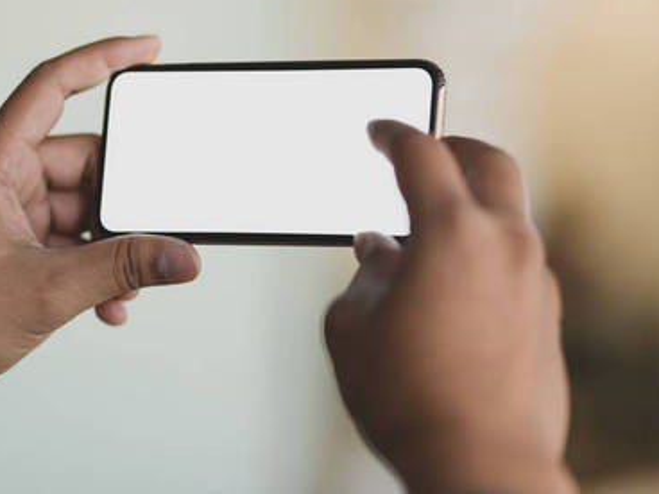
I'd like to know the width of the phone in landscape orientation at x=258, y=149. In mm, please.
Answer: 77 mm
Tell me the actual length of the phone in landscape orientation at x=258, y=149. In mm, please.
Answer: 146 mm
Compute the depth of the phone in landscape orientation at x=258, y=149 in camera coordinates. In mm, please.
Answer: 573 mm
